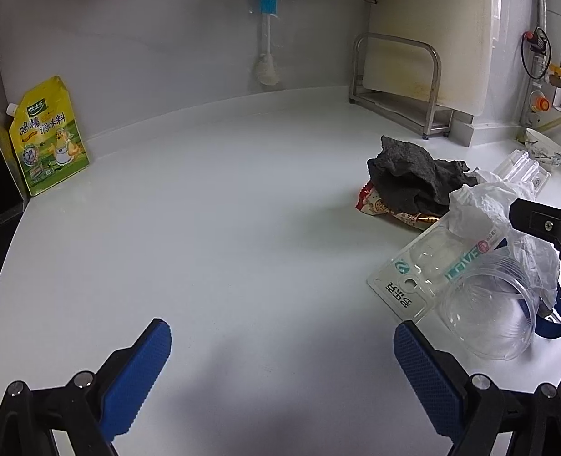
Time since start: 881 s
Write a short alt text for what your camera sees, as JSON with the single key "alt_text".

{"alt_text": "A gripper over a pale work surface with a pile of packaging and a clear plastic cup on the right and a yellow-green pouch on the left."}

The crumpled white plastic bag seen at [497, 216] is how far from the camera? (in millimetres) Tell me briefly.

I'd estimate 136mm.

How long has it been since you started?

It has been 881 seconds since I started.

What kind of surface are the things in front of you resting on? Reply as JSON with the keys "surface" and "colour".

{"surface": "smooth, flat tabletop or counter", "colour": "light grey"}

The spot at pixel [209, 62] is how far from the camera? (in millimetres) Tell me briefly.

It's roughly 410mm from the lens.

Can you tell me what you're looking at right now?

I'm looking at a light grey work surface with a clear plastic cup, crumpled packaging and a dark cloth-like item piled on the right, a yellow-green pouch at the far left, and gripper fingers in the foreground.

